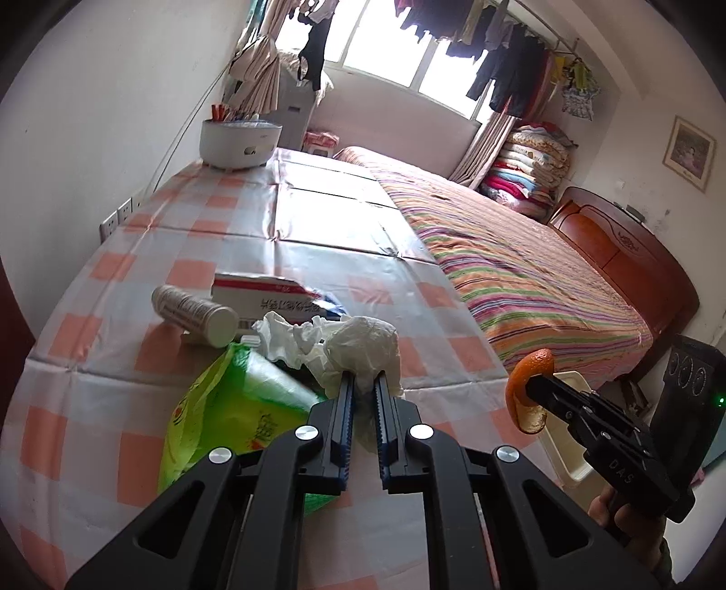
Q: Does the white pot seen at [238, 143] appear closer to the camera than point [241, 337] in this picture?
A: no
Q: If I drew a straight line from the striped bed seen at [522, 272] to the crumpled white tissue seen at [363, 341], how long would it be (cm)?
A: Estimated: 66.7 cm.
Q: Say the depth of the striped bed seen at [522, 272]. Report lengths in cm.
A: Looks like 63.2 cm.
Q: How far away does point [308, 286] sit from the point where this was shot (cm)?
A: 33.3 cm from the camera.
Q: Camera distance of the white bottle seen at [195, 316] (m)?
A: 0.174 m, roughly.
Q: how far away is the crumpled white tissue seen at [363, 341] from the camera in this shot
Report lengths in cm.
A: The depth is 11.8 cm.
